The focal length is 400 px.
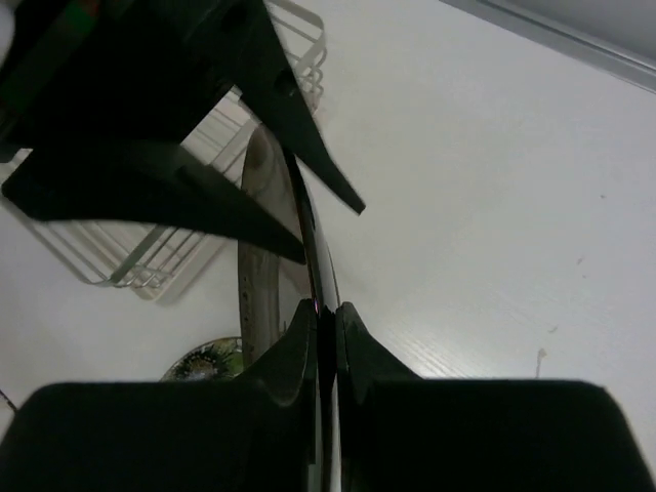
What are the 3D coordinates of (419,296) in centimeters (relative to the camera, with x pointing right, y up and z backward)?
(8.5, -4.6, -41.0)

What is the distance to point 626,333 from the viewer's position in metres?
0.373

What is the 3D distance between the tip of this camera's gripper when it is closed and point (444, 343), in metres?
0.277

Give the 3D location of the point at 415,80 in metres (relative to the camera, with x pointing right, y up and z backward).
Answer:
(0.096, 0.205, -0.483)

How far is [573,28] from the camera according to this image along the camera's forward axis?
1.628ft

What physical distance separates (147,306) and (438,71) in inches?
17.24

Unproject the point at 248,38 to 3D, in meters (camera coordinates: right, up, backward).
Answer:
(-0.024, 0.059, -0.111)

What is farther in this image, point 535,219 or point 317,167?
point 535,219

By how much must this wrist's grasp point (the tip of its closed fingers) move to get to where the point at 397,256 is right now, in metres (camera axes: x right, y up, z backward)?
(0.068, 0.016, -0.276)

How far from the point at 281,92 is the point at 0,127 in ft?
0.250

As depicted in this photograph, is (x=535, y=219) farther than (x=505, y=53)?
No

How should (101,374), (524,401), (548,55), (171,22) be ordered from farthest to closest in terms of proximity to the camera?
(548,55), (101,374), (171,22), (524,401)

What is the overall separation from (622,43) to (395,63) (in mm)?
274

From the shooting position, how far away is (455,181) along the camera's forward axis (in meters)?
0.439

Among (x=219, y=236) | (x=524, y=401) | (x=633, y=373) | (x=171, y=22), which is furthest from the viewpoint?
(x=633, y=373)

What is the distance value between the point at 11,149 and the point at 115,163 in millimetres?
26

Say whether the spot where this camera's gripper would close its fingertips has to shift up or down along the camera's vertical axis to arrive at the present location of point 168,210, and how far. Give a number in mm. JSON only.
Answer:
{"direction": "up", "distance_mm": 35}

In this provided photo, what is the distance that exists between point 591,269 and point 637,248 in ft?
0.161

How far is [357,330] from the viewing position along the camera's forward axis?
111 millimetres

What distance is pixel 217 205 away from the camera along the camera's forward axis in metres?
0.142

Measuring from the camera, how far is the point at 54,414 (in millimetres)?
32

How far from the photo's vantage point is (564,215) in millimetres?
412

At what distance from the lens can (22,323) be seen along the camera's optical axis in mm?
469

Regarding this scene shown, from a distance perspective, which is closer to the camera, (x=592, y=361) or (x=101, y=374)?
(x=592, y=361)

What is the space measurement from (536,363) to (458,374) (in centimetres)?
7.3

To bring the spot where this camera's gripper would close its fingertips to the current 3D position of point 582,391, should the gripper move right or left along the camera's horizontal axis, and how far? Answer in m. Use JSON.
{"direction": "right", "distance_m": 0.024}

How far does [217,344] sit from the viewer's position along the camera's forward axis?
418 mm
